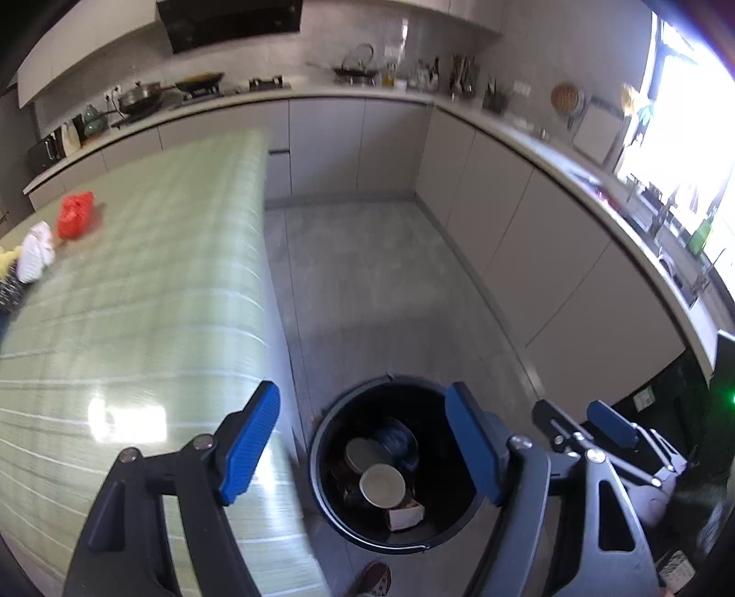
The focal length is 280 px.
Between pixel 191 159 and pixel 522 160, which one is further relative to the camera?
pixel 522 160

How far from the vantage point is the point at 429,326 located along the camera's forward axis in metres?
1.255

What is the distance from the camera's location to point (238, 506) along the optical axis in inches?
4.31

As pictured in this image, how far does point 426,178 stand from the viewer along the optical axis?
1.637 meters

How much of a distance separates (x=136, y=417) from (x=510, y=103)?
7.196ft

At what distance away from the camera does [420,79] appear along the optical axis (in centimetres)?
145.0

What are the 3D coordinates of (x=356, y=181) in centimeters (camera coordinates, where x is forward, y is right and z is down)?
(169.8, -1.0, -86.2)

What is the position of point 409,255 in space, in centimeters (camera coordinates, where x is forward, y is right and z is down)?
(154.3, 28.7, -32.2)

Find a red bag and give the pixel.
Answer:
[75,215]

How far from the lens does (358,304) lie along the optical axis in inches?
51.05

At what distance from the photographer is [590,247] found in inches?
26.93

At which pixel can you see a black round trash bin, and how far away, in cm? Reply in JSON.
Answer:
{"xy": [322, 478], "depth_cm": 29.7}

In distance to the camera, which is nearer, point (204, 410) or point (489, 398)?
point (204, 410)

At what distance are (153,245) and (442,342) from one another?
1157mm

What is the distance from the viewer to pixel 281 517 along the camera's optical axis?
116 mm

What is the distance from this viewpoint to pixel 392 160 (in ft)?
5.290

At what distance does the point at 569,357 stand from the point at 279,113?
5.887 ft

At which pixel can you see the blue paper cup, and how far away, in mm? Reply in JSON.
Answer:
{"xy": [398, 439], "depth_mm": 433}

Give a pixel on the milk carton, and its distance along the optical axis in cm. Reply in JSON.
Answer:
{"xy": [404, 517], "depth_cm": 32.7}

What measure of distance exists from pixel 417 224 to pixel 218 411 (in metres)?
1.783

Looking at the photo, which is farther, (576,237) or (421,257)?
(421,257)
